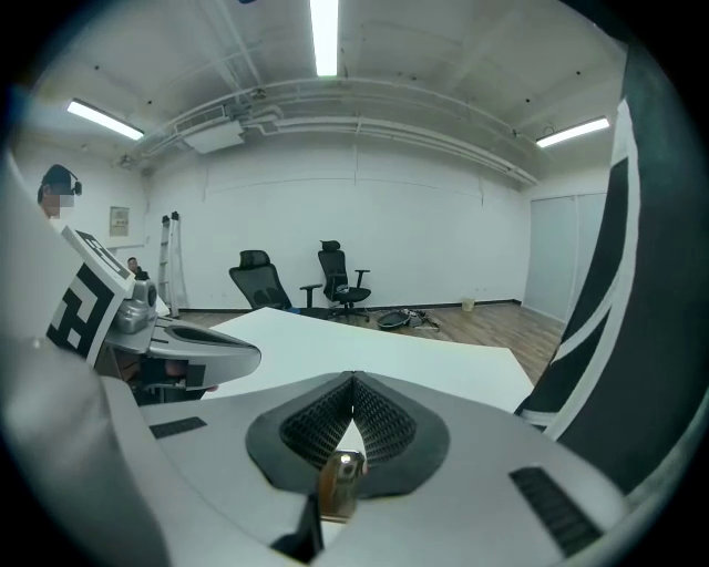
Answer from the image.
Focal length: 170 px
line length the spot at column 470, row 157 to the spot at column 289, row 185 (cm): 313
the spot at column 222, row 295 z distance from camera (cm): 240
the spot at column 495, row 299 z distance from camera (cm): 319
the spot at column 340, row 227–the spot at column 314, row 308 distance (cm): 141
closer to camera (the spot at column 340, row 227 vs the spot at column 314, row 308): spot at column 314, row 308
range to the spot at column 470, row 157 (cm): 215
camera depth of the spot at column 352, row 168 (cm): 229
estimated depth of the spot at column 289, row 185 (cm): 222
